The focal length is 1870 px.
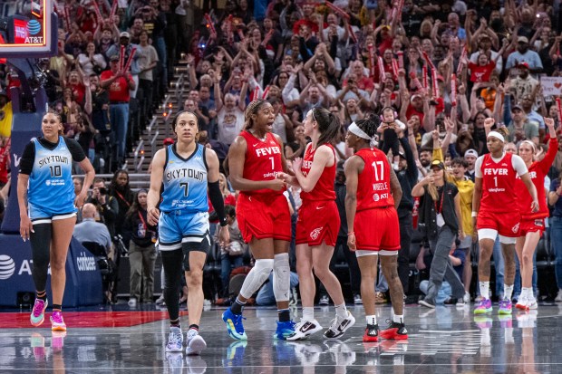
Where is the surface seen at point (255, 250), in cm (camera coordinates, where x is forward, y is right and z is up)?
(1736, -24, -59)

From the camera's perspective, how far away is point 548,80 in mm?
36899

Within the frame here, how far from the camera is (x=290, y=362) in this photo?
14.3 m

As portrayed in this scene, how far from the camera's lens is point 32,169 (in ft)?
65.2

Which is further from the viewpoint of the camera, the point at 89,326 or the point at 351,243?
the point at 89,326

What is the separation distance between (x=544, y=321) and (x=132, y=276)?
11178 millimetres

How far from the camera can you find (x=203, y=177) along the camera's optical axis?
53.2 ft

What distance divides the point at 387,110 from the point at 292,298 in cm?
770

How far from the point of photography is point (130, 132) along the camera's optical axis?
129 ft

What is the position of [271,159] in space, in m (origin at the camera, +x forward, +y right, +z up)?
(17.58, -0.09, 0.26)

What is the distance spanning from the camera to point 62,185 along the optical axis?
788 inches

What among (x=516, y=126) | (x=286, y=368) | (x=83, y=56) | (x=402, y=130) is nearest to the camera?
(x=286, y=368)

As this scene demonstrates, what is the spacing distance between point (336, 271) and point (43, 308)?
10345mm

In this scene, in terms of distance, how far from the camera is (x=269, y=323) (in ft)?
71.1

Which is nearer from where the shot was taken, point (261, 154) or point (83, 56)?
point (261, 154)

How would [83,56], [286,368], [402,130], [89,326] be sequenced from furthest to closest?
[83,56]
[402,130]
[89,326]
[286,368]

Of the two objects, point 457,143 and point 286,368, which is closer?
point 286,368

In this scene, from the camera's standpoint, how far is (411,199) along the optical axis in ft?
89.0

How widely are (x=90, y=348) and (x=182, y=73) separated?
27154 millimetres

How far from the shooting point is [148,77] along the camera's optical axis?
3983 cm

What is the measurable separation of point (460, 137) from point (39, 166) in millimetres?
13902

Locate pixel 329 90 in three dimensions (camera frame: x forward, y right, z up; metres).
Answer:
(36.69, 0.95, 1.90)

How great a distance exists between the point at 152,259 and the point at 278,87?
710cm
